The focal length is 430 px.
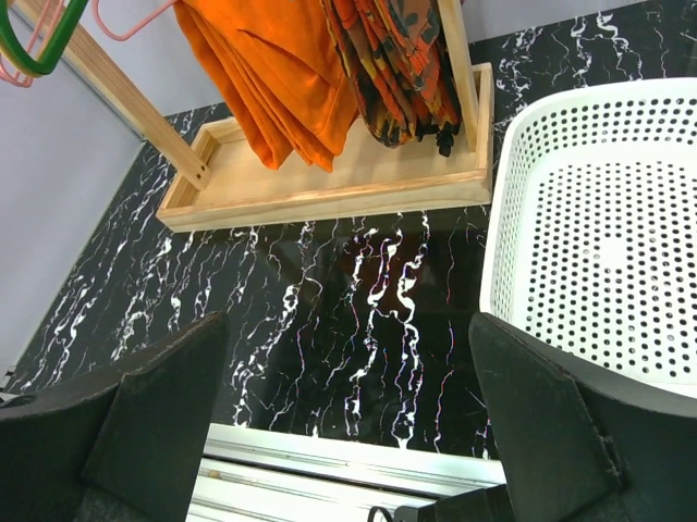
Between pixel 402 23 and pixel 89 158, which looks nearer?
pixel 402 23

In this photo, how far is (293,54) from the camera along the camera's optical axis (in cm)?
45.1

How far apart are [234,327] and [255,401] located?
123 millimetres

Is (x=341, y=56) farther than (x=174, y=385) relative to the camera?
Yes

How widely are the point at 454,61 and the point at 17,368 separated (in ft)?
2.86

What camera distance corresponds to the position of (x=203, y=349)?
0.415ft

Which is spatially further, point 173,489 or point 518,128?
point 518,128

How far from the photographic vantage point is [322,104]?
0.51m

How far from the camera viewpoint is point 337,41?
42.9 centimetres

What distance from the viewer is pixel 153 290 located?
2.390 feet

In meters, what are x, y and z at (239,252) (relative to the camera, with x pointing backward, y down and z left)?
(-0.700, -0.021, 0.187)

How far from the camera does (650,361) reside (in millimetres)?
400

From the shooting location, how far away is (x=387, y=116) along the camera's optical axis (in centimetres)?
52.6

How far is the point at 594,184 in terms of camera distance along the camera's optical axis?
520 millimetres

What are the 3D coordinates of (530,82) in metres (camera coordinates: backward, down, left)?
(-0.663, -0.288, -0.279)

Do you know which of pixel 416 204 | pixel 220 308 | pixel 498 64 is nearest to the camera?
pixel 416 204

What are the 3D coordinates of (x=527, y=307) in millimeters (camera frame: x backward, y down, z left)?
(-470, 46, -193)

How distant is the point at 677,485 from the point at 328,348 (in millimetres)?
495

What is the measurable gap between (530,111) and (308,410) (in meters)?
0.45

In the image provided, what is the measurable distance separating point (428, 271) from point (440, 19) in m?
0.29

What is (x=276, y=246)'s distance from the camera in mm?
676

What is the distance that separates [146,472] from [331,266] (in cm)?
51.7

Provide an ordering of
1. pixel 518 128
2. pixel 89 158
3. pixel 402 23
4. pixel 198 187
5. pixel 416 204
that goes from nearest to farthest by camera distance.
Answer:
pixel 402 23
pixel 518 128
pixel 416 204
pixel 198 187
pixel 89 158
